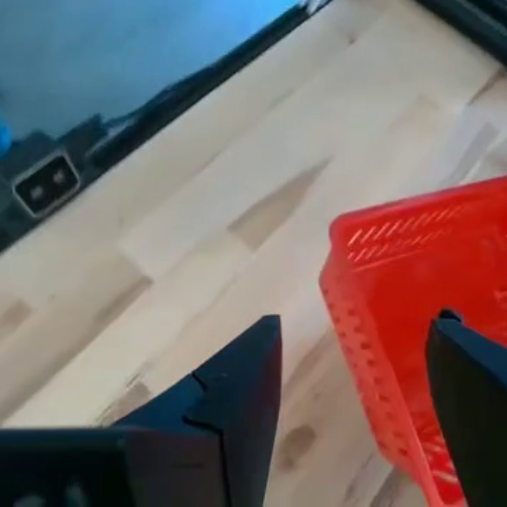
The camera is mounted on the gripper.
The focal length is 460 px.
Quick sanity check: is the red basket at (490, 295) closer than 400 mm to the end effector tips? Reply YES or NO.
YES.
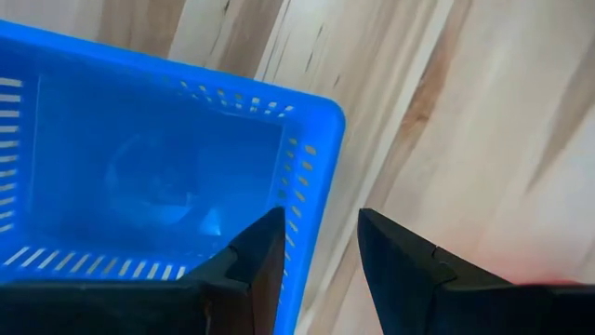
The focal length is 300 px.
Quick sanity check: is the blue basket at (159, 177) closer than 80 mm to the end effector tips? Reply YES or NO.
NO.
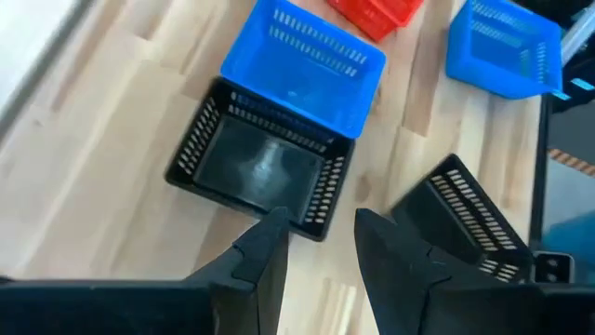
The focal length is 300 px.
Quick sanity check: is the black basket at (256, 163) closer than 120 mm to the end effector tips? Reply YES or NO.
NO.
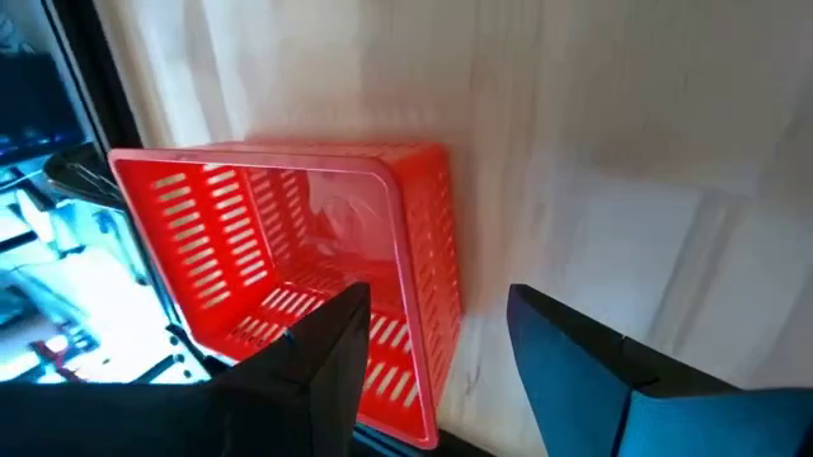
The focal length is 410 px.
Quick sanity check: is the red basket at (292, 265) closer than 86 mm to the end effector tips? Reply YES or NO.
NO.
